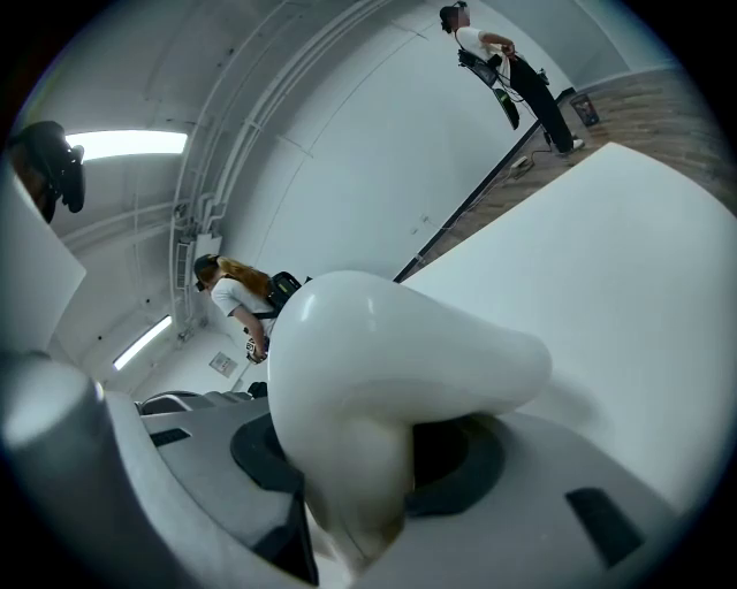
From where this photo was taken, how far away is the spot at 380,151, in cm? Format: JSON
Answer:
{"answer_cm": 173.9}
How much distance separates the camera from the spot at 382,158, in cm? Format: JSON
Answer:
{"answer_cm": 178.1}
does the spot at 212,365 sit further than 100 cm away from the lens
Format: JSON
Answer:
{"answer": true}
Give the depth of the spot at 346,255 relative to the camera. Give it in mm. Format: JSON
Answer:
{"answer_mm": 2432}
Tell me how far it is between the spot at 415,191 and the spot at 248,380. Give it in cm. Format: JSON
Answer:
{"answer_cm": 447.9}
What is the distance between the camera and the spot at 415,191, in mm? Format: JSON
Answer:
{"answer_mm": 1960}
